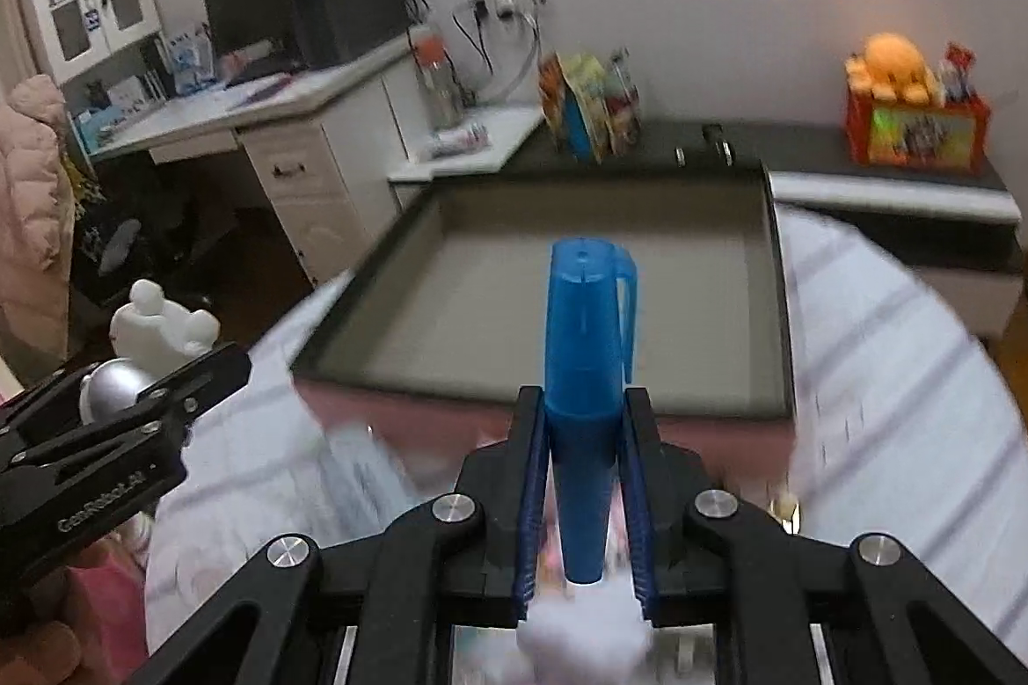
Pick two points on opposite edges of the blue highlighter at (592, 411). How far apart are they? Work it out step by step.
Real size: about 1.5 cm
Opposite edges: (544, 408), (623, 413)
Size in the image = sqrt((623 - 544)^2 + (413 - 408)^2) = 79 px
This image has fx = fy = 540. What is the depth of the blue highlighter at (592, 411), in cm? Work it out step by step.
Distance = focal length * real size / size in the image = 540 * 1.5 / 79 = 10.3 cm
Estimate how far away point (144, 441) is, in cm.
11.0
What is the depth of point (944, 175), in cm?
98.9
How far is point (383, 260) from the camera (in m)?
0.385
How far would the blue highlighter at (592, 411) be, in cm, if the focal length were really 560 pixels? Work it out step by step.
Distance = focal length * real size / size in the image = 560 * 1.5 / 79 = 10.6 cm
